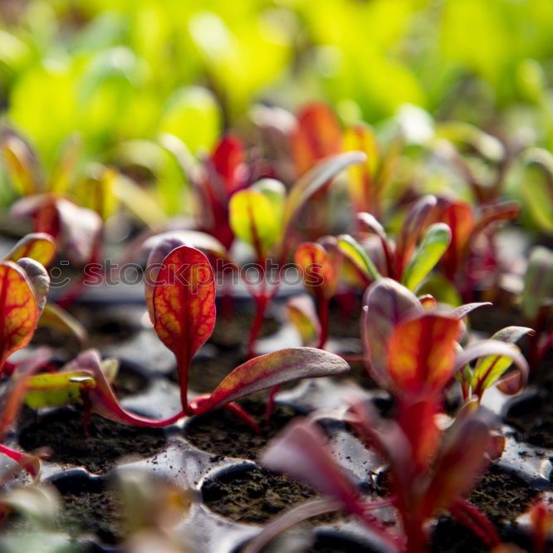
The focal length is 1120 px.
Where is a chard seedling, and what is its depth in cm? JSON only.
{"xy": [3, 315], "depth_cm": 21.5}
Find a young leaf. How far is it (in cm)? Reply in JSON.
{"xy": [274, 373], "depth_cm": 22.0}
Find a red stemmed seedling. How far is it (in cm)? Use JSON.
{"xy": [412, 433], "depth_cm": 19.1}
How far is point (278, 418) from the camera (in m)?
0.25
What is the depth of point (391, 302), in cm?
20.9
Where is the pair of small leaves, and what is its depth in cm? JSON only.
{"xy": [220, 398], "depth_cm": 22.6}
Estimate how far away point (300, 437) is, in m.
0.19
